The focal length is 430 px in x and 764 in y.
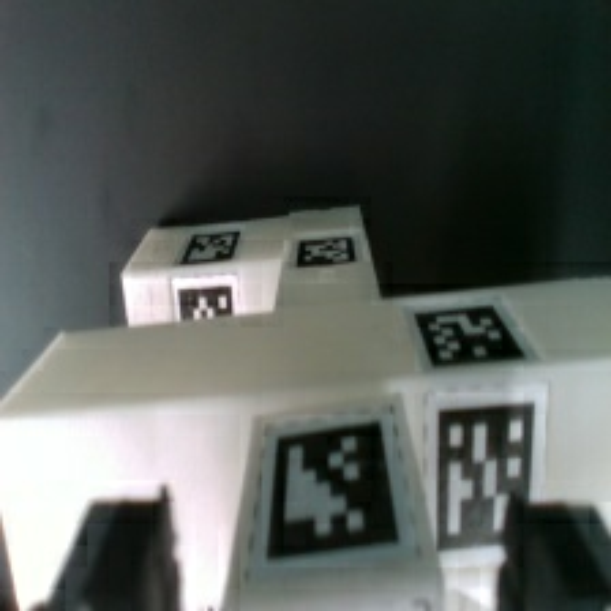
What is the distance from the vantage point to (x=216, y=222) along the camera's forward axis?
0.187 metres

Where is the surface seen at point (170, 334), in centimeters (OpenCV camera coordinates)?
(-3.6, 0.5, 11.2)

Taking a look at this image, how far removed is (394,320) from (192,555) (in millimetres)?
57

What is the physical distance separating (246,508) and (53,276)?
16.8 centimetres

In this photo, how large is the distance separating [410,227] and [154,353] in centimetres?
11.6

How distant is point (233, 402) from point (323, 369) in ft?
0.064

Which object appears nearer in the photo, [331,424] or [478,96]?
[331,424]

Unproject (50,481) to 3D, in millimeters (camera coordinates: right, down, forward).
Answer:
(-58, 23, 96)

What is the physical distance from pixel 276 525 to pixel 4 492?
0.073m

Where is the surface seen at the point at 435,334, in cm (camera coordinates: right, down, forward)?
(2.8, 0.4, 9.7)

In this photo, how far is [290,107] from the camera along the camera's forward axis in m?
0.177

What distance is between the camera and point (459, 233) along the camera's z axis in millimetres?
185

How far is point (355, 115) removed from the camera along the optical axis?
17.7 centimetres

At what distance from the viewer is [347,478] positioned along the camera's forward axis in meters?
0.068

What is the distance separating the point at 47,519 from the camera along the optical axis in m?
0.098

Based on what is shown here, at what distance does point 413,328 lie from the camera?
100 millimetres

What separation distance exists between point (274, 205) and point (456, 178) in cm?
7.7

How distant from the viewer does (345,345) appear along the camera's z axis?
0.325 ft

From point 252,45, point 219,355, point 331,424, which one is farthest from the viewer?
point 252,45

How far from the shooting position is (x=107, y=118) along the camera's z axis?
0.181 metres

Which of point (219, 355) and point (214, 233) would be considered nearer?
point (219, 355)

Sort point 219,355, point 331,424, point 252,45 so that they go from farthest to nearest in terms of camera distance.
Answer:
1. point 252,45
2. point 219,355
3. point 331,424
